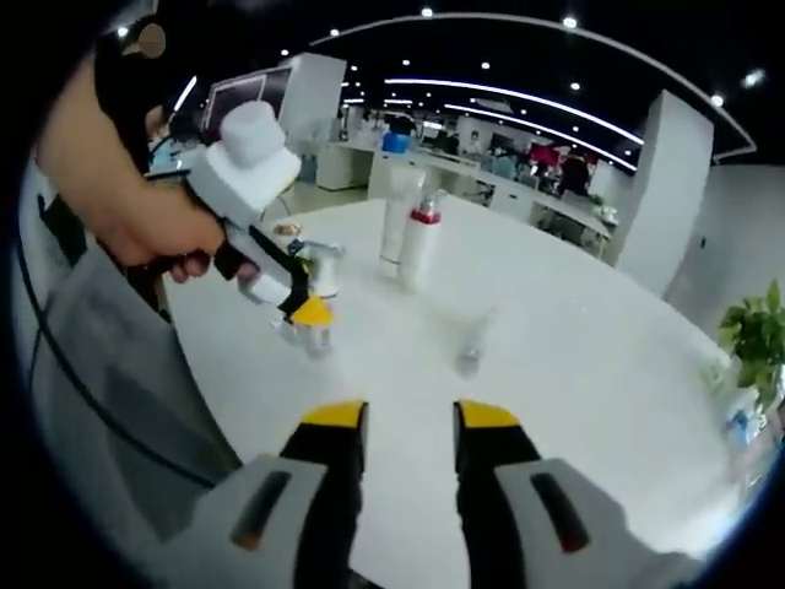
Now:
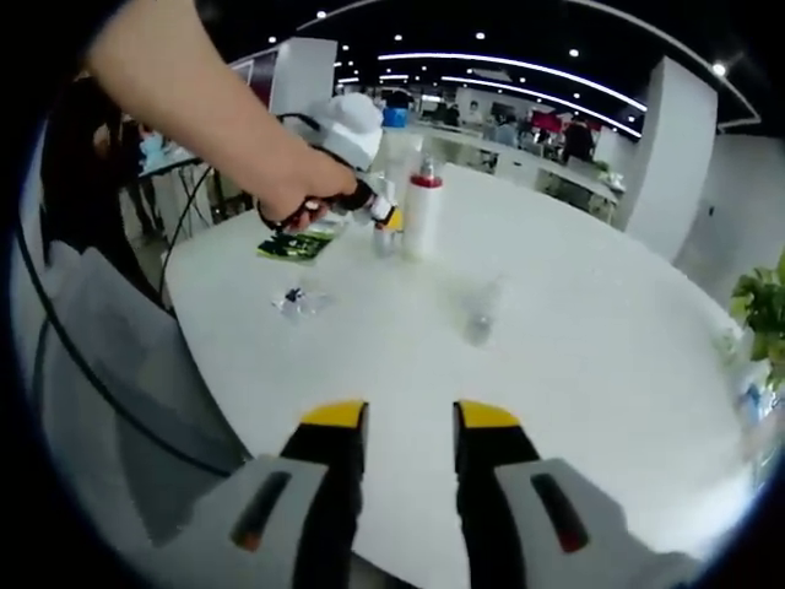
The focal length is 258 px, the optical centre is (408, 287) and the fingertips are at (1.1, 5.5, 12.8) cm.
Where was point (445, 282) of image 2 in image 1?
[439, 314]
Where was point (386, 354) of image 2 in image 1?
[382, 377]
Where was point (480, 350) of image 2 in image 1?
[469, 381]
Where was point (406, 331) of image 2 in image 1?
[400, 359]
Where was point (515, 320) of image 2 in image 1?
[505, 349]
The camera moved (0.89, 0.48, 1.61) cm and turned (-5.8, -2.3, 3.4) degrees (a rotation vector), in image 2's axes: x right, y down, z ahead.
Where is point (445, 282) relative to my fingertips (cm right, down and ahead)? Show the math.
Match in image 1: (439, 314)
Lens distortion: small
With the camera's turn undone = (439, 314) rotated by (5.8, 2.3, -3.4) degrees = (450, 286)
Parallax in x = 450 − 445 = 5 px, too small to triangulate
Depth by eye ≈ 35.9 cm
Right of the camera ≈ 5.3 cm
Down from the camera ≈ -0.6 cm
Offset = (right, down, depth) − fingertips = (5.3, -0.6, 35.9) − (1.1, 5.5, 12.8) = (4.2, -6.1, 23.1) cm
Between the fingers? no
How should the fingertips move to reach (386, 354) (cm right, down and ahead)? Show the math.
Match in image 1: (382, 377)
Lens distortion: too large to triangulate
Depth by eye ≈ 25.5 cm
Right of the camera ≈ -2.2 cm
Down from the camera ≈ 6.8 cm
Offset = (right, down, depth) − fingertips = (-2.2, 6.8, 25.5) − (1.1, 5.5, 12.8) = (-3.3, 1.3, 12.7) cm
Between the fingers? no
